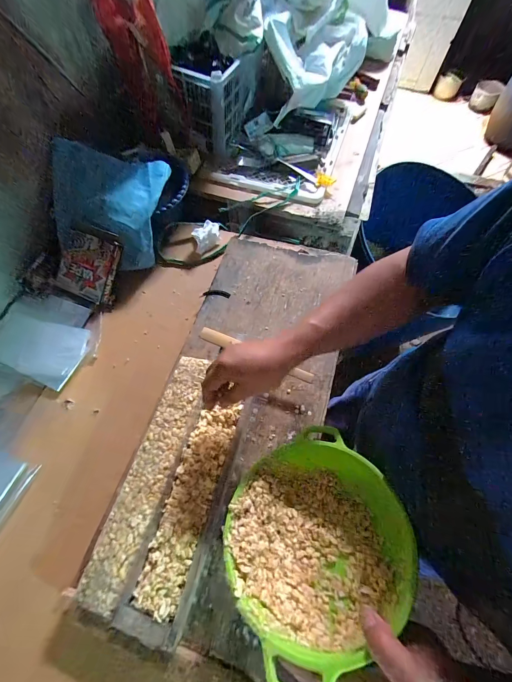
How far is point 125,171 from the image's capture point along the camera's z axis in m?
0.632

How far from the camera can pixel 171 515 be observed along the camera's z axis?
0.406m

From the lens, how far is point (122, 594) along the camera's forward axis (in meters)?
0.375

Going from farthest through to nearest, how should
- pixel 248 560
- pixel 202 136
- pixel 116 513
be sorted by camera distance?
pixel 202 136 > pixel 116 513 > pixel 248 560

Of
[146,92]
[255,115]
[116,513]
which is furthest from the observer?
[255,115]

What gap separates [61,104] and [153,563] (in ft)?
2.798

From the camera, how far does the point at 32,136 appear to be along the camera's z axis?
0.559 meters

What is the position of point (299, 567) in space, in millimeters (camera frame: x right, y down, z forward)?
(56, 291, 360)

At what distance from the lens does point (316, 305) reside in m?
0.595

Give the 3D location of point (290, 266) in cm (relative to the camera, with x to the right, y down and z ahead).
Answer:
(7.8, -17.1, 64.3)

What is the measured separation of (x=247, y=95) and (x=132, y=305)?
0.639 metres

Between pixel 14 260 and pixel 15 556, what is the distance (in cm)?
55.9

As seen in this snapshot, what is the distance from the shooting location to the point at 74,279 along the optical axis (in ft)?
2.089

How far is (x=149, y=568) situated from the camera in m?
0.384

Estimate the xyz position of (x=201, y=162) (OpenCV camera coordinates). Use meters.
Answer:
(-0.147, -0.484, 0.758)

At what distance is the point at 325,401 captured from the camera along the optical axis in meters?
0.501

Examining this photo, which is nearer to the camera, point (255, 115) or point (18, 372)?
point (18, 372)

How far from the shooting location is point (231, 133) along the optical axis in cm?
76.7

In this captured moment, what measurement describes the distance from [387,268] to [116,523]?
1.723ft

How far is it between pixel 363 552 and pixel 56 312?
715 mm

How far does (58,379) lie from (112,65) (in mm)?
684

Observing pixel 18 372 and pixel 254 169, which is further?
pixel 254 169

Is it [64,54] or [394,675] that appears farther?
[64,54]
